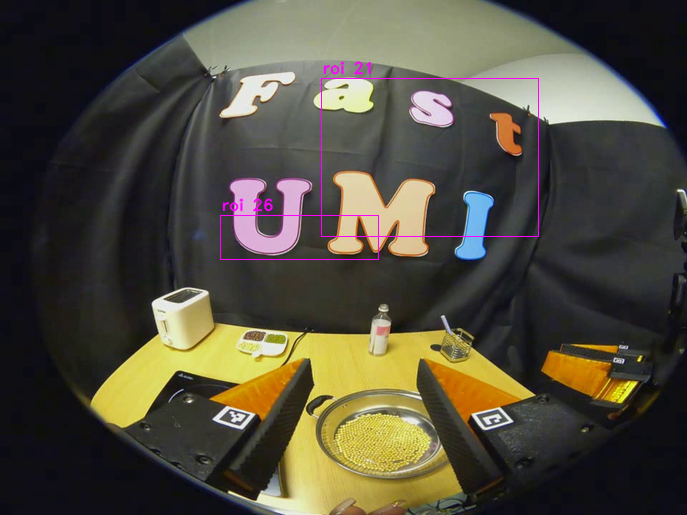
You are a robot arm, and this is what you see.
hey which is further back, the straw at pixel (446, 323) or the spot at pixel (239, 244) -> the spot at pixel (239, 244)
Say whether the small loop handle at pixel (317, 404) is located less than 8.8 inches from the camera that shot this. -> no
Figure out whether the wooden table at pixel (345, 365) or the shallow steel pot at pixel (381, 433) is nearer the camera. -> the shallow steel pot
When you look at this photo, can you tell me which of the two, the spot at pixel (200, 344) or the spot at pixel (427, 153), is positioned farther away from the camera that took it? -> the spot at pixel (427, 153)
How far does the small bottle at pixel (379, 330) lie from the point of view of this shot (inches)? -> 24.9 inches
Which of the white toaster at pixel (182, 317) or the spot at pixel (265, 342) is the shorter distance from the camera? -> the white toaster at pixel (182, 317)
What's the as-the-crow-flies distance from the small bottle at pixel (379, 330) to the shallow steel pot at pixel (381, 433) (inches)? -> 14.2 inches
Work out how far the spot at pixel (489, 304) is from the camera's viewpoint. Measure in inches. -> 31.5 inches
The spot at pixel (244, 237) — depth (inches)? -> 29.6 inches
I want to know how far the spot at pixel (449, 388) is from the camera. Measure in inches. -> 3.9 inches
